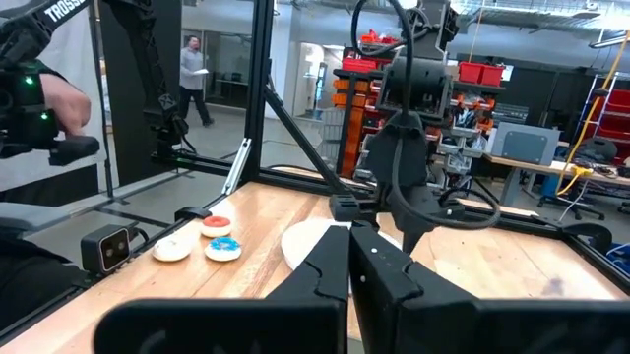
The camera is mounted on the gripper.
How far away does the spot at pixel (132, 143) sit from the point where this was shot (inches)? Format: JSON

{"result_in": 101.8}

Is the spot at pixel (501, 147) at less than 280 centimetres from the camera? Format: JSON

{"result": true}

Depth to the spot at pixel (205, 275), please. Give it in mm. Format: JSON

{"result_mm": 404}

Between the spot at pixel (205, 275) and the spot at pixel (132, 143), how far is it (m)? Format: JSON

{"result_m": 2.603}

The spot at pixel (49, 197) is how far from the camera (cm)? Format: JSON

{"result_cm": 211.8}

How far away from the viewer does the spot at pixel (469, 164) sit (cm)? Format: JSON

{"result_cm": 209.0}

